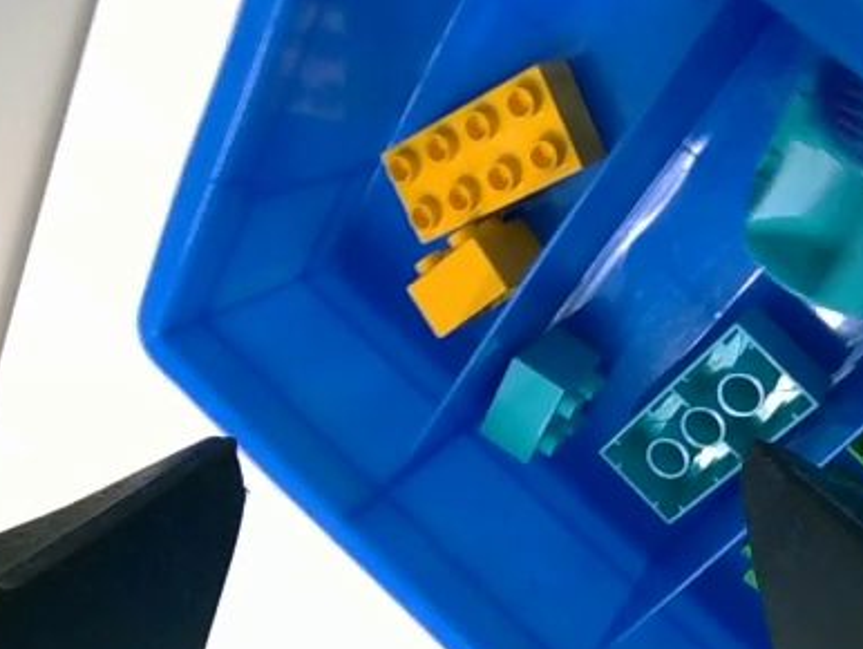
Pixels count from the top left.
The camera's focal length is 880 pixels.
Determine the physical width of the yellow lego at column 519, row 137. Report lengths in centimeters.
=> Close to 3.1 cm.
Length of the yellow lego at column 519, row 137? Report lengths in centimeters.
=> Best guess, 6.5 cm.
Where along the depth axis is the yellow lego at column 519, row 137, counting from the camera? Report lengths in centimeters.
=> 25.4 cm from the camera.
